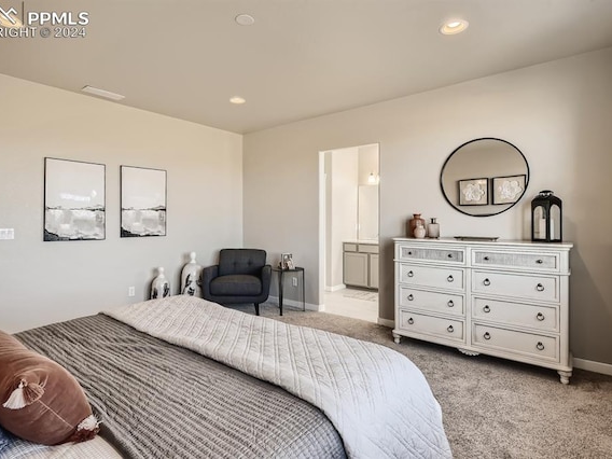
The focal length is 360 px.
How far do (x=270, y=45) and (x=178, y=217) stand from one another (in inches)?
113

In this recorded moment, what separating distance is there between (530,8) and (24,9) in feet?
11.1

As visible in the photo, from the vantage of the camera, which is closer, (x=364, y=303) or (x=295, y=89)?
(x=295, y=89)

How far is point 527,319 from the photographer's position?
299 centimetres

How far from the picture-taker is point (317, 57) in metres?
3.09

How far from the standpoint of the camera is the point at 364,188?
22.9 feet

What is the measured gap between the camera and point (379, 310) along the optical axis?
440 cm

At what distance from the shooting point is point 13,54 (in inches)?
117

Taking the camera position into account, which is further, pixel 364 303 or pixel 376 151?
pixel 376 151

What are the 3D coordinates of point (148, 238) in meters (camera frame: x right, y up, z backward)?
(-2.05, -0.12, -4.61)

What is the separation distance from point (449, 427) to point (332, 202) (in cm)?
438

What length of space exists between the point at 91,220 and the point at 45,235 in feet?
1.53

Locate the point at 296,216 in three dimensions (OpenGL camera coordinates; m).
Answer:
(-0.13, 0.19, -5.16)

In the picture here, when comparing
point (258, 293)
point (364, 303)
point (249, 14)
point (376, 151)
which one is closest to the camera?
point (249, 14)

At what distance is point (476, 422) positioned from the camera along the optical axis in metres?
2.27

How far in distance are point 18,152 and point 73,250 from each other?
3.66 feet

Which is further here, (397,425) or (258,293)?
(258,293)

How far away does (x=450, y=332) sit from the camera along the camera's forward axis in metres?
3.37

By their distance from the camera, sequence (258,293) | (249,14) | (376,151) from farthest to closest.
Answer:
(376,151) → (258,293) → (249,14)

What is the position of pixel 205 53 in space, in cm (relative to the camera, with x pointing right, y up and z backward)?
(-84, 147, -298)

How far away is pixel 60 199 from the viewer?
12.4 feet

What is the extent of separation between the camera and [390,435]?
1339 millimetres

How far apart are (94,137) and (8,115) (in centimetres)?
80
